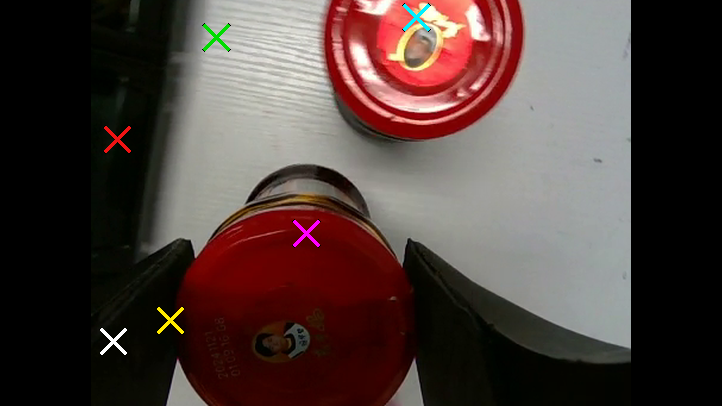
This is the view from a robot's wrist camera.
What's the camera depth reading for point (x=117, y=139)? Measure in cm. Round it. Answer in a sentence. By my estimate, point (x=117, y=139) is 24 cm from the camera.
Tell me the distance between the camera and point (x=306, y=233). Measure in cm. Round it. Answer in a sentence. The camera's distance to point (x=306, y=233) comes out to 11 cm.
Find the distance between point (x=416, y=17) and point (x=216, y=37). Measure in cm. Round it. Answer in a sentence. Measured in 3D, the distance from point (x=416, y=17) to point (x=216, y=37) is 17 cm.
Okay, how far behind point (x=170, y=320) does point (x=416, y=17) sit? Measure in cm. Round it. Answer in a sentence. Relative to the camera, point (x=416, y=17) is deeper than point (x=170, y=320) by 4 cm.
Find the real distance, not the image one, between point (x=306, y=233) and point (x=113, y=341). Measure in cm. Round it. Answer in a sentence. The segment joining point (x=306, y=233) and point (x=113, y=341) has a length of 5 cm.
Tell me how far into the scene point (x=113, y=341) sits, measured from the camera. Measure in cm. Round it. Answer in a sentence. In this image, the depth of point (x=113, y=341) is roughly 8 cm.
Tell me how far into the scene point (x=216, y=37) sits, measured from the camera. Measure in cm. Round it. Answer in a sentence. From the lens, point (x=216, y=37) is about 28 cm away.
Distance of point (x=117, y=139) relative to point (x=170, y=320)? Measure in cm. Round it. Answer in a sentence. The vector from point (x=170, y=320) to point (x=117, y=139) has a length of 16 cm.
